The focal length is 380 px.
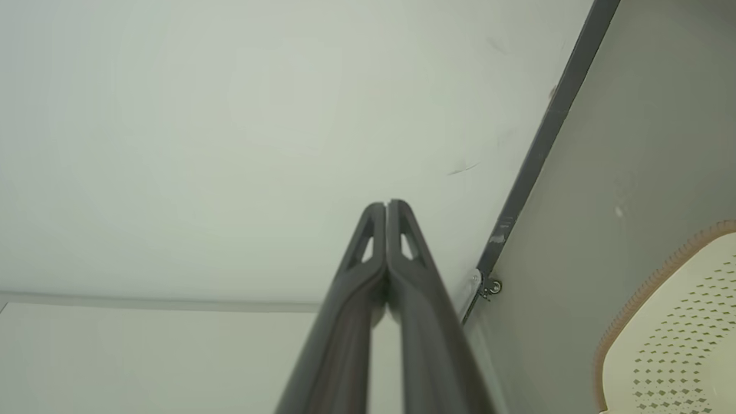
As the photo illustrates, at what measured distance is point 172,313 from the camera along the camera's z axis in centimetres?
96.1

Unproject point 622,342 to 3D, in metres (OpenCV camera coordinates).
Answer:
(0.283, 0.150, 0.419)

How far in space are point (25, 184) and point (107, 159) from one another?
195mm

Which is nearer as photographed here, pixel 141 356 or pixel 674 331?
pixel 674 331

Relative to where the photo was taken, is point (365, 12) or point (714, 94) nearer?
point (714, 94)

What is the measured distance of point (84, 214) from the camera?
0.806 metres

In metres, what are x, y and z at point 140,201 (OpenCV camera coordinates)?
(-0.477, -0.011, 0.795)

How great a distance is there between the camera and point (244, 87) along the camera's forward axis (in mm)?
659

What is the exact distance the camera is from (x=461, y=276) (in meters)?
1.023

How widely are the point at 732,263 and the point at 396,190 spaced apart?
565 mm

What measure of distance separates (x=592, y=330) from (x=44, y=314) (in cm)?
119.2

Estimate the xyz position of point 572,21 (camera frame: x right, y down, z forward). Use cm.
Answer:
(34.3, -30.9, 62.1)

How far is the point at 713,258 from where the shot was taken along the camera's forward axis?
1.066ft

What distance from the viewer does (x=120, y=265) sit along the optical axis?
0.907m

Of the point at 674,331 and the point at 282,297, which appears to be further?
the point at 282,297

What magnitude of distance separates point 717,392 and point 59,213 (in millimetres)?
1149

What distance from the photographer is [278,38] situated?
2.001 ft

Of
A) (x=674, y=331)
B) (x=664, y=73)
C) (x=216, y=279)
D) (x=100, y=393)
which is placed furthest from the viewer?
(x=216, y=279)

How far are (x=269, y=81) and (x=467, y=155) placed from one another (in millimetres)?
412

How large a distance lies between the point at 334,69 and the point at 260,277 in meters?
0.573

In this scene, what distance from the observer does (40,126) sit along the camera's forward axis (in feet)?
2.204

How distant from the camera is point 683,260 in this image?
1.111 feet

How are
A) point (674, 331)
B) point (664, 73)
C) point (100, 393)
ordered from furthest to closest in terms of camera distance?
1. point (100, 393)
2. point (664, 73)
3. point (674, 331)
